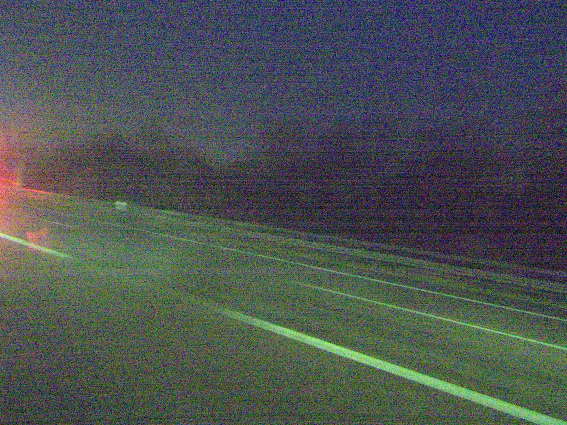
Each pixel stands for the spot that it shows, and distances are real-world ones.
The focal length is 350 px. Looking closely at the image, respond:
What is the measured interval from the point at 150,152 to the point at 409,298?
3229cm

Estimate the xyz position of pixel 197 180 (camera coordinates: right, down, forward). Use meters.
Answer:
(-8.14, -2.94, 33.38)

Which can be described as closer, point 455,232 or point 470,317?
point 470,317

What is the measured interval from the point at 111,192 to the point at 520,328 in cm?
3736

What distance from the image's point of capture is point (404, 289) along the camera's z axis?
10.6 metres

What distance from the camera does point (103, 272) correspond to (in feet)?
24.0

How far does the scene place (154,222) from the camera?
24.4 meters

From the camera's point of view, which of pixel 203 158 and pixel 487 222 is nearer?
pixel 487 222

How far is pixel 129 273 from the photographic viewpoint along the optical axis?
24.6 feet

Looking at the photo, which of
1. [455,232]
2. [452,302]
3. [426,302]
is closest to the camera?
[426,302]

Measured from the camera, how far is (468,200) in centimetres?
1879

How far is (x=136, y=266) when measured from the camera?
826 centimetres

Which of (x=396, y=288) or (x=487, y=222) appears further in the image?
(x=487, y=222)

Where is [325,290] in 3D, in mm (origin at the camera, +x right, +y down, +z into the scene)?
(1048, 1876, 8692)

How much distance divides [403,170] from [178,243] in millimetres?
16396

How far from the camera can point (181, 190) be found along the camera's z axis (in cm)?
2944

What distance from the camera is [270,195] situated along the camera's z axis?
100.0 feet

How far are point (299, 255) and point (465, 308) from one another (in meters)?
9.22

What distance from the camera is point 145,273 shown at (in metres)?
7.72

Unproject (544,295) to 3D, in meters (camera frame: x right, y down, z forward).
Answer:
(9.79, 3.00, 12.81)

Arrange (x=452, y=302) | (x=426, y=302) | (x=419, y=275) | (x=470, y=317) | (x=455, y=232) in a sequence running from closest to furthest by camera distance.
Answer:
(x=470, y=317), (x=426, y=302), (x=452, y=302), (x=419, y=275), (x=455, y=232)

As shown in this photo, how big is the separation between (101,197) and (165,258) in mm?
31210

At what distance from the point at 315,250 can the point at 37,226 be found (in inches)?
463
